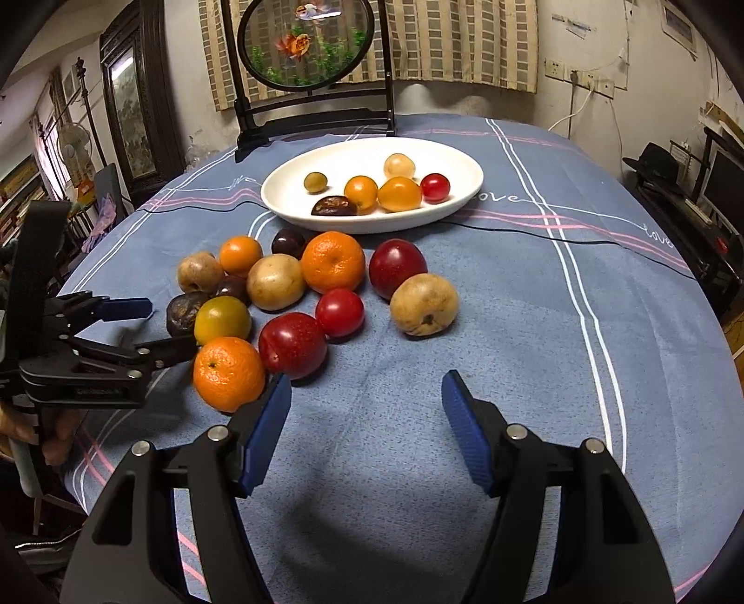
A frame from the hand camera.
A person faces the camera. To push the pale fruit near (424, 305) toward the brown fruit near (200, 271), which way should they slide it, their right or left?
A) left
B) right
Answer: B
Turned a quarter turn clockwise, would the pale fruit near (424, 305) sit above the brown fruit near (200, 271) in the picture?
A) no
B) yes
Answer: A
